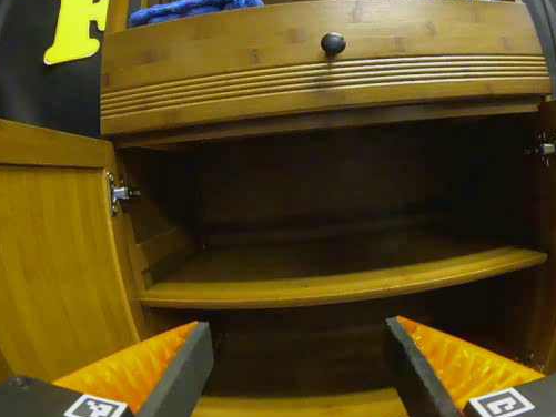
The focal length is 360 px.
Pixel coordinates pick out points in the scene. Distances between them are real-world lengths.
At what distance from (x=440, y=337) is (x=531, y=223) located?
15.59 inches

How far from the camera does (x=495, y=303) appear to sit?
523 millimetres

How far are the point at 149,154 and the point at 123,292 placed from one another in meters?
0.237

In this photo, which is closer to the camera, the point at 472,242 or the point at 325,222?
the point at 472,242

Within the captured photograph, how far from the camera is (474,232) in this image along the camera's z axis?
54.2cm

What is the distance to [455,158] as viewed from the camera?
0.691 meters

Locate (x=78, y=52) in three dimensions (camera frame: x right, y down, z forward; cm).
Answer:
(-53.6, -44.2, 74.1)

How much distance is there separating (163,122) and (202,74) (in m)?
0.073

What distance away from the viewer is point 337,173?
0.725 metres

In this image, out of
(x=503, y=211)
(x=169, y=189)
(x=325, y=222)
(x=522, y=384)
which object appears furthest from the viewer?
(x=325, y=222)

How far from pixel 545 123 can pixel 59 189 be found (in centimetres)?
53.0

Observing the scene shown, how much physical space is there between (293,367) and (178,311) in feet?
0.943

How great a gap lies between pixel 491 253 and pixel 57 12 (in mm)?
1195

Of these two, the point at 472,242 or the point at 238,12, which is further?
the point at 472,242

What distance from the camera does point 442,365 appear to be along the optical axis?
0.103 meters

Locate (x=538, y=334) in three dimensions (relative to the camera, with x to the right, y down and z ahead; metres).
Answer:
(0.360, 0.221, 0.374)

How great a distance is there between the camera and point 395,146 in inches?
27.80

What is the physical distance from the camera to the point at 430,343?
12.0 cm

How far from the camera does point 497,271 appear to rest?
1.212 ft

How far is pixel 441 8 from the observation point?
0.320m

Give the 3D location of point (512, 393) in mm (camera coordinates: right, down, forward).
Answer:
(62, 61, 69)

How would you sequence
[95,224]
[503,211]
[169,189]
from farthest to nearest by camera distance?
[169,189]
[503,211]
[95,224]

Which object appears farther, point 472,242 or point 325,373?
point 325,373
